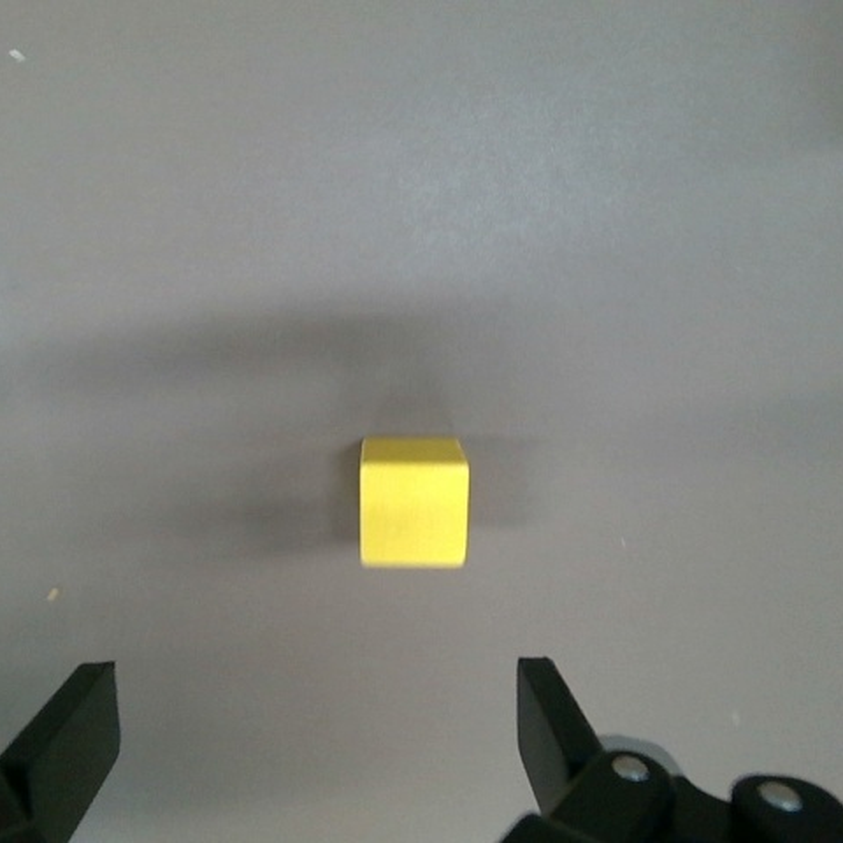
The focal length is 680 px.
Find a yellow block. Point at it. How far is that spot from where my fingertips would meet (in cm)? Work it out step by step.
Where the fingertips would meet: pixel (317, 671), depth ≈ 16.4 cm
Yellow block: pixel (415, 478), depth ≈ 31.6 cm
Forward = object depth − fingertip depth = 31.6 − 16.4 = 15.2 cm
Right of the fingertips ≈ 3.5 cm
Down from the fingertips ≈ -3.5 cm
Total distance = √(forward² + right² + down²) = √(15.2² + 3.5² + (-3.5)²) = 16.0 cm
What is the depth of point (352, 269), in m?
0.334
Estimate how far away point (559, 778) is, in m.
0.117
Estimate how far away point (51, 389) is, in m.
0.355
